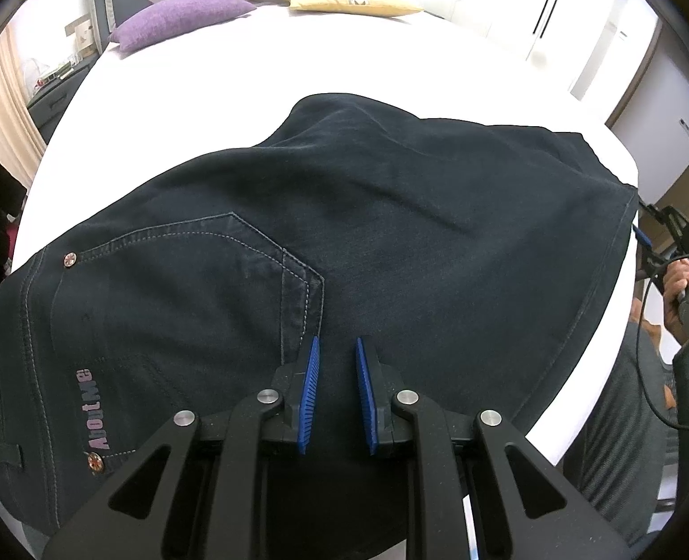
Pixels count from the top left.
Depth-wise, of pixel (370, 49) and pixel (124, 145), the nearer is pixel (124, 145).
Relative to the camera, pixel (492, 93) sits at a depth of 0.361m.
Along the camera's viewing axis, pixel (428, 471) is 0.051m out.
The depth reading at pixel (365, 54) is 0.335m.
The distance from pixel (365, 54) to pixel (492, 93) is 0.235m.
